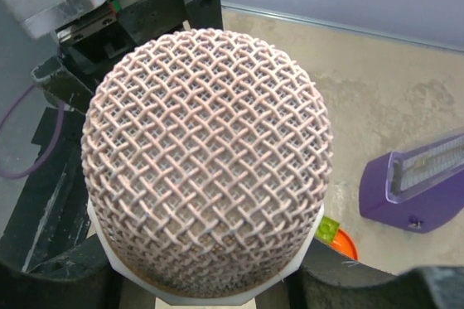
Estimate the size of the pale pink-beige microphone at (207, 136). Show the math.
Physical size ~ 5.7 cm
Edge pixels: (207, 30), (207, 304)
Apparent size = 304 - 30 = 274 px
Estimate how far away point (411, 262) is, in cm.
50.8
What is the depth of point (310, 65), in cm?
63.9
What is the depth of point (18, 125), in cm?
56.1
